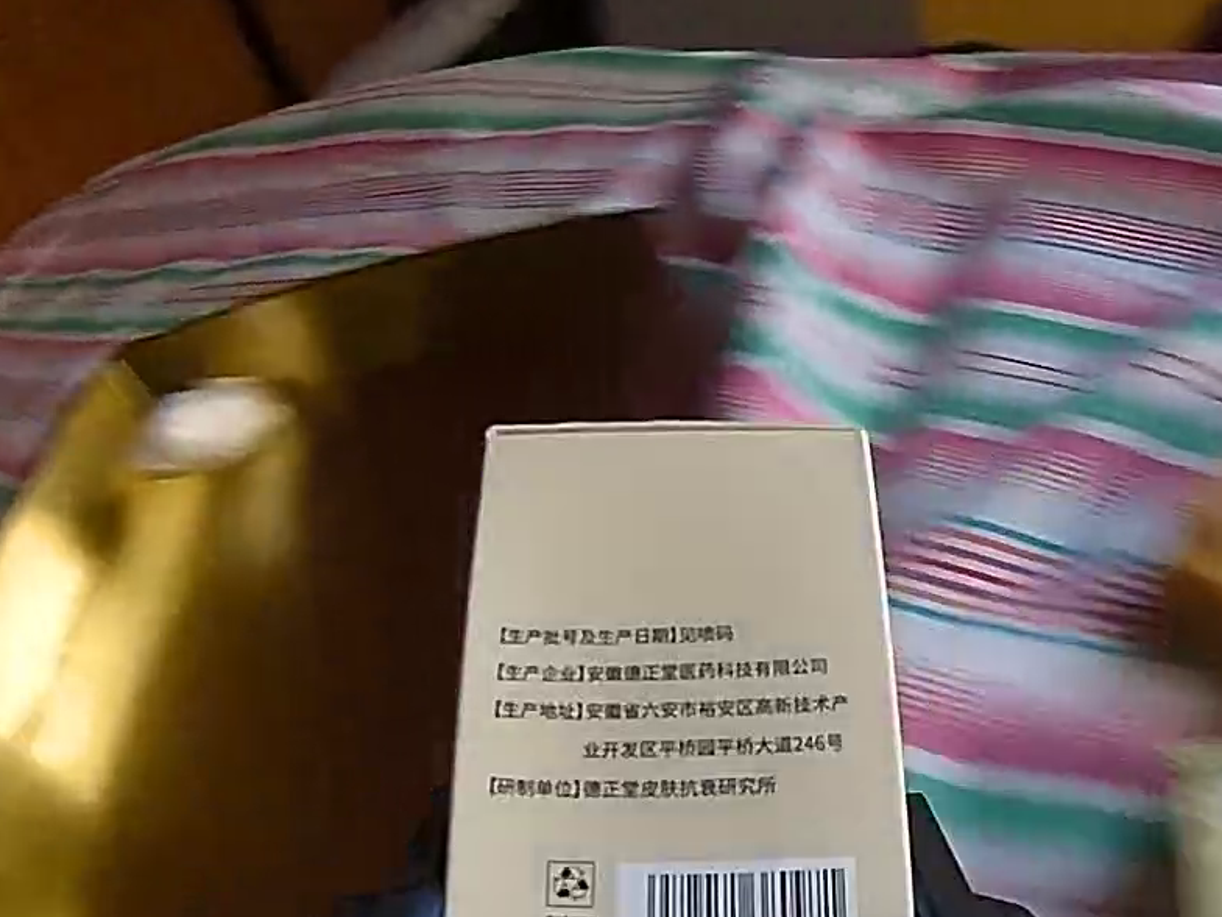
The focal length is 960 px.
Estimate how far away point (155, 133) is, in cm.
99.0
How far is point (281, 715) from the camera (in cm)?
30.0
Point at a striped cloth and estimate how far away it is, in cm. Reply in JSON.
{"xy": [1071, 342], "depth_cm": 31.2}
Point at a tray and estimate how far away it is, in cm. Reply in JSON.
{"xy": [58, 719], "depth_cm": 32.7}
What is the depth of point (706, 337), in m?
0.334
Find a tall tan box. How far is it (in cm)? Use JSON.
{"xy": [674, 797], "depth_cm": 10.0}
